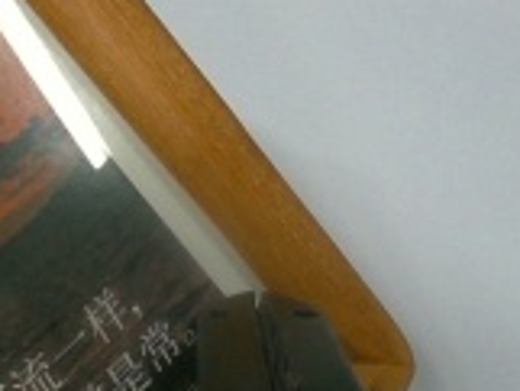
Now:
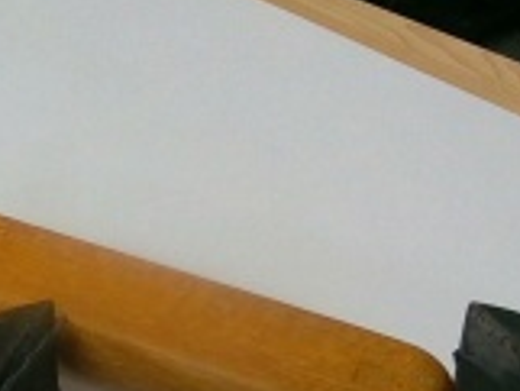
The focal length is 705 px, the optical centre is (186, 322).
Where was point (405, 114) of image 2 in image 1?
out of view
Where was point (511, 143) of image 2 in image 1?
out of view
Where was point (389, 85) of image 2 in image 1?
out of view
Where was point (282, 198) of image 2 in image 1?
[226, 15]
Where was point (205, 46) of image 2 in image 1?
out of view
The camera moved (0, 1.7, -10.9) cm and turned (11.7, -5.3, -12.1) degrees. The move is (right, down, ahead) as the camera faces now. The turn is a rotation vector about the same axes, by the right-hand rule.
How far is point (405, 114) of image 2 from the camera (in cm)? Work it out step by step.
In image 1: out of view, so can't triangulate
Estimated depth ≈ 35.9 cm
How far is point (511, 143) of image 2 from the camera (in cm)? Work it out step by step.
In image 1: out of view, so can't triangulate
Estimated depth ≈ 33.9 cm
